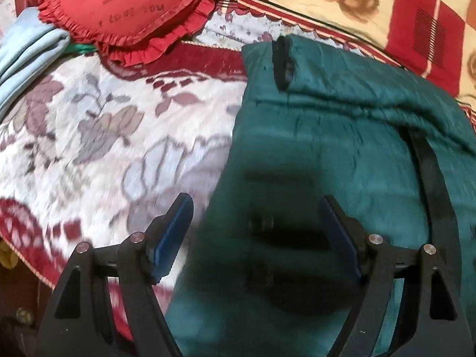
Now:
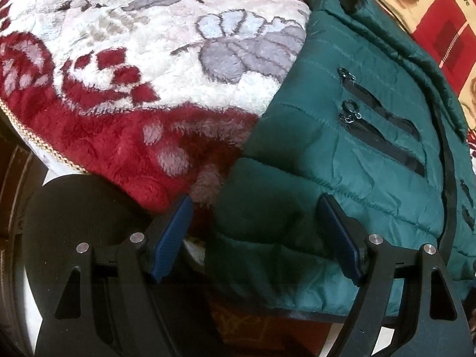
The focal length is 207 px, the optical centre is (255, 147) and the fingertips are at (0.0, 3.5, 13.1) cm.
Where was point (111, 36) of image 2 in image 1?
[68, 204]
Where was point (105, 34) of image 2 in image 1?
[64, 201]
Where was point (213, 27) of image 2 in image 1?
[136, 183]
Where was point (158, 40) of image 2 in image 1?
[98, 210]
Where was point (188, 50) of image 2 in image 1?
[120, 219]
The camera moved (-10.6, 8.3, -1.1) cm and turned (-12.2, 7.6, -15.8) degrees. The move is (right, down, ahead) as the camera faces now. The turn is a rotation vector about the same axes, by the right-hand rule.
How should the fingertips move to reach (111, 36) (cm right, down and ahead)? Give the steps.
Same point in image 1: (68, 204)
Lens distortion: too large to triangulate
Depth ~ 15.1 cm
Right of the camera ~ -14.8 cm
Down from the camera ~ -11.4 cm
Offset = (right, down, depth) - fingertips = (-14.8, -11.4, 15.1) - (0.0, 3.5, 13.1) = (-14.8, -14.9, 2.0) cm
Between the fingers? no
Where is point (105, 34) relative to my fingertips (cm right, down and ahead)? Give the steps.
Same point in image 1: (64, 201)
Lens distortion: too large to triangulate
Depth ~ 15.0 cm
Right of the camera ~ -15.8 cm
Down from the camera ~ -11.9 cm
Offset = (right, down, depth) - fingertips = (-15.8, -11.9, 15.0) - (0.0, 3.5, 13.1) = (-15.8, -15.4, 1.9) cm
Between the fingers? no
